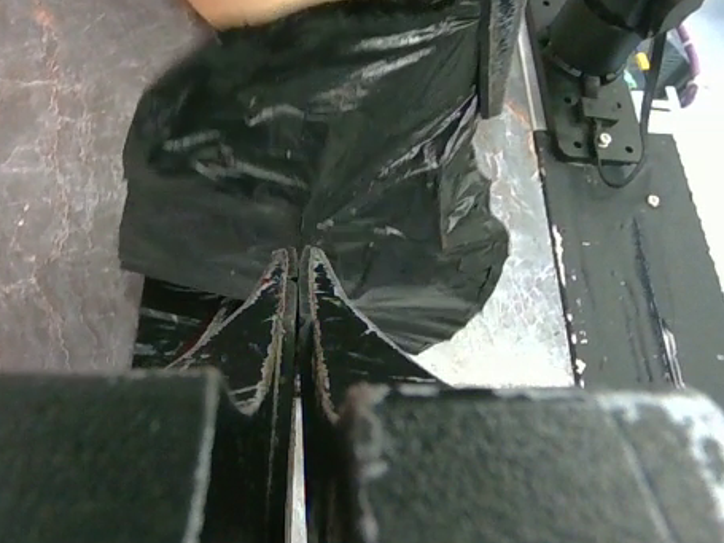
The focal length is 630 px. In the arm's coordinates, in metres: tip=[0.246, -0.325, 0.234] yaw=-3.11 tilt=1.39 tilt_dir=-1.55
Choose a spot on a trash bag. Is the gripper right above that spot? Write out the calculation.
Trash bag: pixel (314, 128)
Spot straight below the gripper: (274, 423)
Gap right in the picture ≈ 0.002 m
Gap up in the picture ≈ 0.024 m
Picture right, in the arm's axes = (cos(yaw), sin(yaw)) = (cos(-3.11), sin(-3.11)) = (-1.000, -0.032)
Picture up, in the arm's axes = (-sin(yaw), cos(yaw)) = (0.032, -1.000)
Move = gap right * picture right + gap up * picture up = 0.002 * (-1.000, -0.032) + 0.024 * (0.032, -1.000) = (-0.001, -0.024) m
New position = tip + move = (0.246, -0.325) + (-0.001, -0.024) = (0.245, -0.349) m
Distance to move = sqrt((-0.001)^2 + (-0.024)^2) = 0.024 m
Lined up (within 0.02 m)? 0.024 >= 0.02, so no
